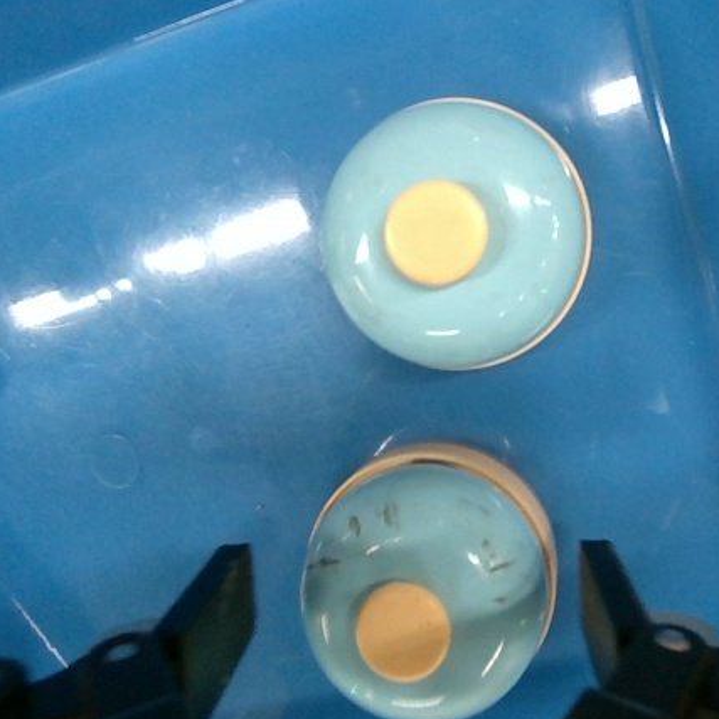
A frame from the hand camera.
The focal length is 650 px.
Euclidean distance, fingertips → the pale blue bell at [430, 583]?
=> The gap is 2.6 cm.
